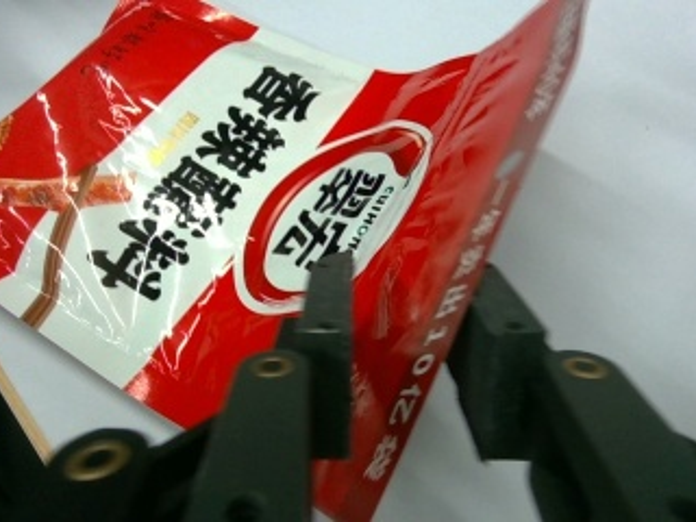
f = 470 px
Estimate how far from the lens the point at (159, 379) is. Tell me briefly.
Roughly 135mm.

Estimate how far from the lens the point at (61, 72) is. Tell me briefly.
Roughly 177mm.

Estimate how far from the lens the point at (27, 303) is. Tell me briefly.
Roughly 146mm.

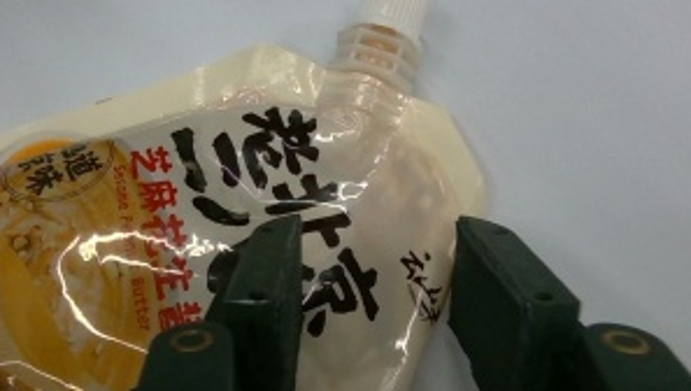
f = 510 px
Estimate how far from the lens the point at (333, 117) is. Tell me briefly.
Roughly 124mm.

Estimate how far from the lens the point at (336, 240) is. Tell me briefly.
Roughly 110mm.

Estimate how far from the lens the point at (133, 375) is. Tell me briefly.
Roughly 89mm.

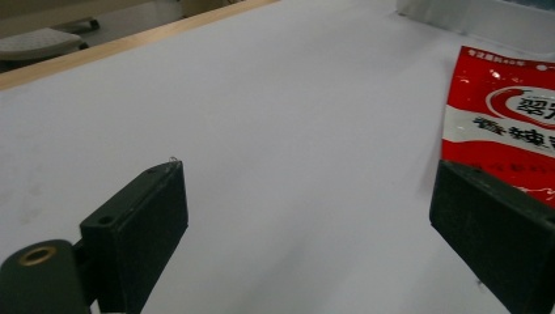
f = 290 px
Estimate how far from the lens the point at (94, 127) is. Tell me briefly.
Roughly 247mm.

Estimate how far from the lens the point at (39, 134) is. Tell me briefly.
Roughly 241mm.

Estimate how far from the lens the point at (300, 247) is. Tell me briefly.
Roughly 174mm.

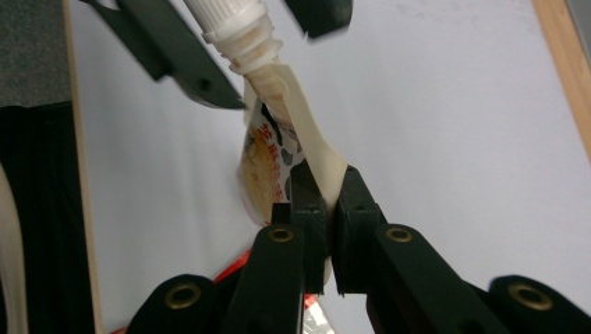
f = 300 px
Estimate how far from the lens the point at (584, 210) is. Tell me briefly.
Roughly 322mm.

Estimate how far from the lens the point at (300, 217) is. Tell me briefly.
Roughly 77mm.

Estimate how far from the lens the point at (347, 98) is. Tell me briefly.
Roughly 293mm.

